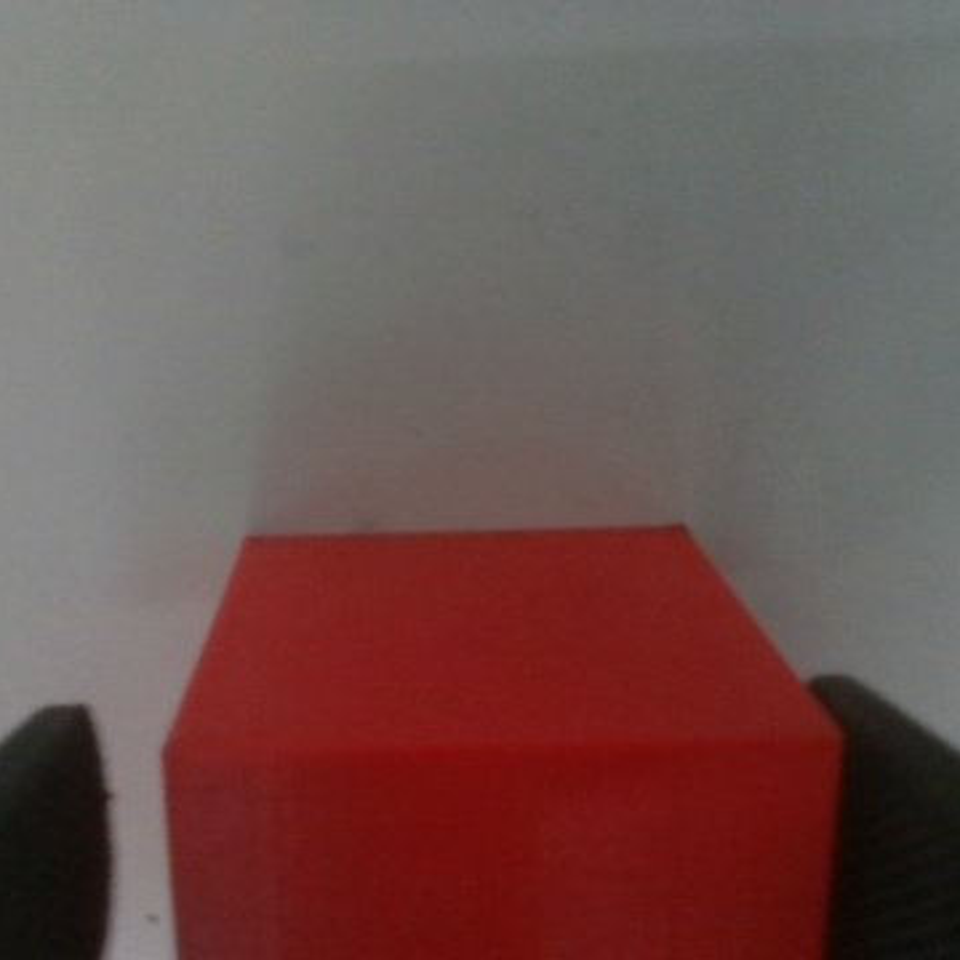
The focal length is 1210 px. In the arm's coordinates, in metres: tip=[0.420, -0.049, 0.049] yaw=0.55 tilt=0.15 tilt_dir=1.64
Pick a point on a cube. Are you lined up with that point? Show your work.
Cube: at (497, 734)
Spot straight below the gripper: (455, 795)
Error right in the image ≈ 0.002 m
Error up in the image ≈ 0.018 m
Image right, in the arm's axes = (cos(yaw), sin(yaw)) = (cos(0.55), sin(0.55)) = (0.853, 0.523)
Image up, in the arm's axes = (-sin(yaw), cos(yaw)) = (-0.523, 0.853)
Move = error right × image right + error up × image up = 0.002 × (0.853, 0.523) + 0.018 × (-0.523, 0.853) = (-0.008, 0.016) m
New position = tip + move = (0.420, -0.049) + (-0.008, 0.016) = (0.412, -0.033) m
Distance to move = √((-0.008)² + 0.016²) = 0.018 m
Lined up (within 0.02 m)? 0.018 < 0.02, so yes
